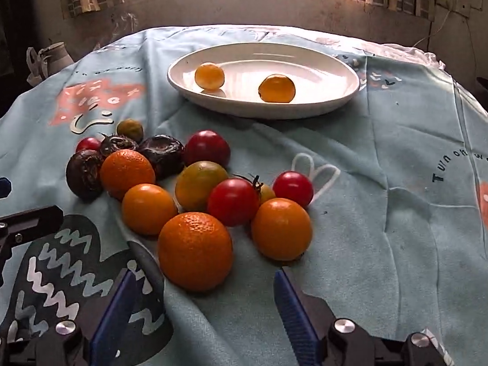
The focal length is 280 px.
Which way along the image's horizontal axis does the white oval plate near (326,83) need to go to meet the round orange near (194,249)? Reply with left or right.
left
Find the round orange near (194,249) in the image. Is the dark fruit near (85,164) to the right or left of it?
left
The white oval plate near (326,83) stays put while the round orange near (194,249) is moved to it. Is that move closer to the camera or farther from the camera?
farther
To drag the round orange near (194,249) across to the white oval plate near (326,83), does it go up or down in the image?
up
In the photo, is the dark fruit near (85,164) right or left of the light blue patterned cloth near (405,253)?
left
